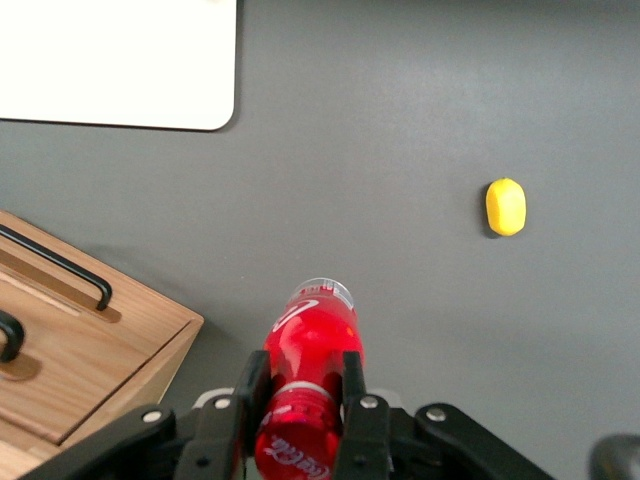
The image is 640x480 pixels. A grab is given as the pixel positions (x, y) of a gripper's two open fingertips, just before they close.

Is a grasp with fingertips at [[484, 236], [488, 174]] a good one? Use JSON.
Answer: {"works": false, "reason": "slips"}

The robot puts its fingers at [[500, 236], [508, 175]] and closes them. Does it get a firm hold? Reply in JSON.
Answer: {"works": true}

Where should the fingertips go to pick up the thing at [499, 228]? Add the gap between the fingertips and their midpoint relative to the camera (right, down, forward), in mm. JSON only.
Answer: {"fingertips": [[497, 236], [501, 174]], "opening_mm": 90, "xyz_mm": [255, -50, 562]}

